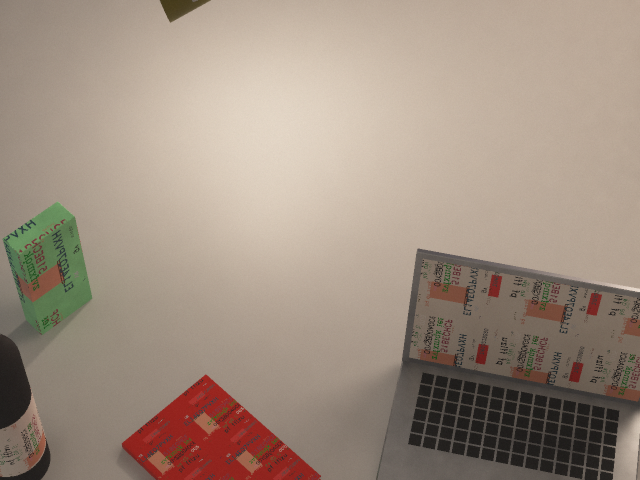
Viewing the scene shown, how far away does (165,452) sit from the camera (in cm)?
170.9

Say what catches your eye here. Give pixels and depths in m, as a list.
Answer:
- laptop [514,376]: 1.772 m

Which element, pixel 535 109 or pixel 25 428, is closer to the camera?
pixel 25 428

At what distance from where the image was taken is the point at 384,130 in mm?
2072

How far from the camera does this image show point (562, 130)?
2.076 metres

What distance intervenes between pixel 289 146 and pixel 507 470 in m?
0.630

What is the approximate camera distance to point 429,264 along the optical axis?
65.95 inches

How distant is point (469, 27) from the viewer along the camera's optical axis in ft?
7.271

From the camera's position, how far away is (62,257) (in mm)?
1757

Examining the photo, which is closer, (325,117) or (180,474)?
(180,474)

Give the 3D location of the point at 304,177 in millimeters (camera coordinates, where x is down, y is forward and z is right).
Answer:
(-95, 2011, -23)

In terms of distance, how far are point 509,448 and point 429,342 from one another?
17.3cm

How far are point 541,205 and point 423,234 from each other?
18.7 cm

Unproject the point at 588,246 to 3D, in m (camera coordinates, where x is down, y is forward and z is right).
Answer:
(0.009, 1.937, 0.391)

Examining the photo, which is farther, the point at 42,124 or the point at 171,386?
the point at 42,124

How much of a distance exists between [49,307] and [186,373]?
0.678 ft

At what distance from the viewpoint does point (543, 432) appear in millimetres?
1733

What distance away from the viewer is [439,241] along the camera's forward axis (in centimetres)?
193.9
